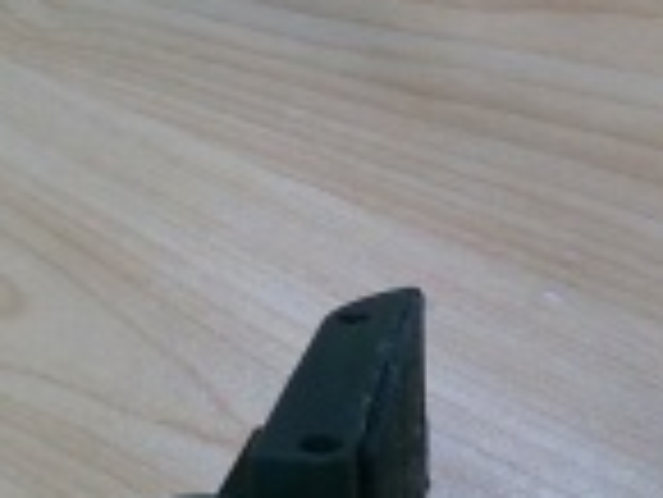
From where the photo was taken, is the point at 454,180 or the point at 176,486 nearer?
the point at 176,486

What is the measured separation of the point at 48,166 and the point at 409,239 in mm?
70

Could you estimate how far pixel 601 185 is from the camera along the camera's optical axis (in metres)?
0.176

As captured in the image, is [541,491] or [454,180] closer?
[541,491]

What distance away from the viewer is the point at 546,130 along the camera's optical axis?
0.189 m

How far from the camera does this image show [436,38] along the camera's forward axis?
0.213 m

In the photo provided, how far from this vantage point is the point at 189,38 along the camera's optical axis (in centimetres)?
22.2

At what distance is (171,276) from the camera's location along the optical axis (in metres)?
0.173

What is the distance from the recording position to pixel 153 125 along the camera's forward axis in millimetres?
202

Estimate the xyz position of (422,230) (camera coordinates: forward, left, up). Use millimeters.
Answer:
(174, -16, 3)

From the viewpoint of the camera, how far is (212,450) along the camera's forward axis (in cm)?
14.7

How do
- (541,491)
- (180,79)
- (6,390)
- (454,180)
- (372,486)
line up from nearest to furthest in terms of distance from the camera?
(372,486) < (541,491) < (6,390) < (454,180) < (180,79)

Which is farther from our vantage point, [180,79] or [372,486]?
[180,79]

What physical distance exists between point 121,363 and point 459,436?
0.178 feet

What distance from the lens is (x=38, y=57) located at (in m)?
0.222

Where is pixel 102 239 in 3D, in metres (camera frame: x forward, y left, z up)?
(0.181, 0.038, 0.001)

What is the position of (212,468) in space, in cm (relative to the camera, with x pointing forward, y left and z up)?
(14.5, 1.6, -3.1)

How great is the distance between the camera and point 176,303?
16.8 cm

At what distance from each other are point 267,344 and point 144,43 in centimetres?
8.9

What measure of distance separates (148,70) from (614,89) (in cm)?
9.4

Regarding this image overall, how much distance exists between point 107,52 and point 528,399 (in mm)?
122

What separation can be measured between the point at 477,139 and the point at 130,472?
0.288ft

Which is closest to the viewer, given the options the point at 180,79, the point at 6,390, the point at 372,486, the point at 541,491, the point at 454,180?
the point at 372,486
